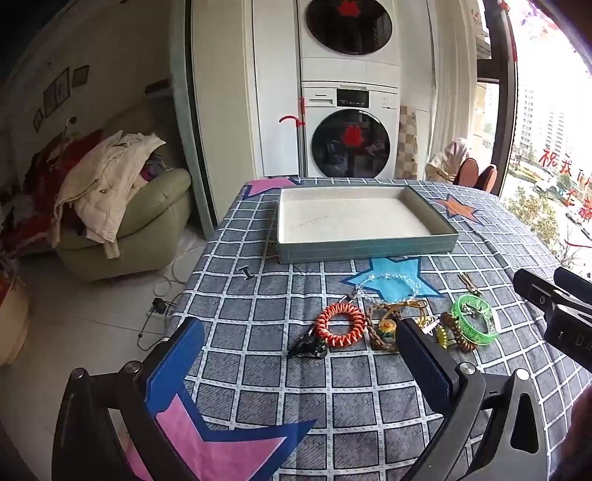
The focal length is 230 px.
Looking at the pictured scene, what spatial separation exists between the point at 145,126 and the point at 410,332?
1.661 metres

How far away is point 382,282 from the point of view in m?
0.282

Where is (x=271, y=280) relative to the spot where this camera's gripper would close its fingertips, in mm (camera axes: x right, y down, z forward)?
(-36, 1, 167)

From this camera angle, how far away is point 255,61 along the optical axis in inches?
37.65

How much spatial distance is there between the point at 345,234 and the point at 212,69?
1.020 metres

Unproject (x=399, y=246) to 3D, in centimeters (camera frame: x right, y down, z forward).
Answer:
(14.7, -1.0, 30.9)

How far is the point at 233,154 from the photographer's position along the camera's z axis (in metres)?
1.026

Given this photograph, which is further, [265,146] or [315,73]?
[265,146]

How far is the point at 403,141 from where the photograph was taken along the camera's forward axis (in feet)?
4.182

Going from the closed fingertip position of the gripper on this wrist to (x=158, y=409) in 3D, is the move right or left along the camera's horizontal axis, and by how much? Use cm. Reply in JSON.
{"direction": "left", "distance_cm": 5.0}

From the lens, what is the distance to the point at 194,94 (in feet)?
2.703

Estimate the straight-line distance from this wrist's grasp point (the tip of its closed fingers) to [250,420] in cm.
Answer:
12.2

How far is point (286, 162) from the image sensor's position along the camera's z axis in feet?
4.495

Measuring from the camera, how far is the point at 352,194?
0.475 m

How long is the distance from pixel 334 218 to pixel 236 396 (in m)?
0.330

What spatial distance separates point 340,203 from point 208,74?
93.5cm

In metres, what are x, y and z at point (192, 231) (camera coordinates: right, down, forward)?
(-0.694, -0.145, 1.384)

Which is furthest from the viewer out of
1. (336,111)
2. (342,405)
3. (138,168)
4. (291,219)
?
(336,111)

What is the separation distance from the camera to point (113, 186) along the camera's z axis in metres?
0.738

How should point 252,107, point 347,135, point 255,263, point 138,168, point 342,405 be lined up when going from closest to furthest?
1. point 342,405
2. point 255,263
3. point 138,168
4. point 252,107
5. point 347,135

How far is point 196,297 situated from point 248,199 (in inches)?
11.68

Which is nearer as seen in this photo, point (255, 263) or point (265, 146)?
point (255, 263)

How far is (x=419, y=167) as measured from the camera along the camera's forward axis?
141.8cm

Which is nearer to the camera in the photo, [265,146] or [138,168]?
[138,168]

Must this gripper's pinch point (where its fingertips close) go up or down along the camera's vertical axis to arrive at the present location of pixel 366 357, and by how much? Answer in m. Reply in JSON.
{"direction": "down", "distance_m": 0.068}

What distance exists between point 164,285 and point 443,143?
1.781 metres

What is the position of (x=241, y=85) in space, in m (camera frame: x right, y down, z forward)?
(-0.263, -0.768, 0.814)
